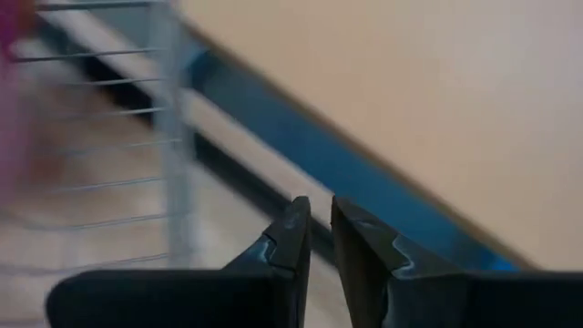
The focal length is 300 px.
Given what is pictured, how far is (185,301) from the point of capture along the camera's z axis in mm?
34

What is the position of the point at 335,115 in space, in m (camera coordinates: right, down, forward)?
(0.040, -0.040, 0.258)

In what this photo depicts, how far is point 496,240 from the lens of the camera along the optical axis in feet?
0.800

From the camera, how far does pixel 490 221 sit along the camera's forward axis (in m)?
0.247

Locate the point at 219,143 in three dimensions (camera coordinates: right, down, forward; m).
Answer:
(-0.056, -0.014, 0.232)

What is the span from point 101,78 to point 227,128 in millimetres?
114

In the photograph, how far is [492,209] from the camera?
25.0cm

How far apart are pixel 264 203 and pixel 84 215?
13.2cm

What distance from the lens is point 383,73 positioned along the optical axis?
0.282 m

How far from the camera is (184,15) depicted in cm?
27.3

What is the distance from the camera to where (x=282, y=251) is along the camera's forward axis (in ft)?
0.214

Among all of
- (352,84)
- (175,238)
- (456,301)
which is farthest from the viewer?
(352,84)

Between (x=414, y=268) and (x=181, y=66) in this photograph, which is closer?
(x=414, y=268)

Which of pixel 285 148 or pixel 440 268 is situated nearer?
pixel 440 268

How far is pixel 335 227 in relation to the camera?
4.02 inches

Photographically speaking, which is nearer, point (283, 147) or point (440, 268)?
point (440, 268)

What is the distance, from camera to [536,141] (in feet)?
0.906

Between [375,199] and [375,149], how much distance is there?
0.137ft

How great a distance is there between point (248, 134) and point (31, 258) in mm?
175

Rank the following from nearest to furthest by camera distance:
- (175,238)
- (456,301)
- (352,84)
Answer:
(456,301) < (175,238) < (352,84)

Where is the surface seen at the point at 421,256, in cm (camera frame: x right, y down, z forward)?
(2.8, 2.0, 6.2)

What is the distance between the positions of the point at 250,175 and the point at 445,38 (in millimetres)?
252

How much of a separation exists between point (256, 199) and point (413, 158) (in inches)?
5.46
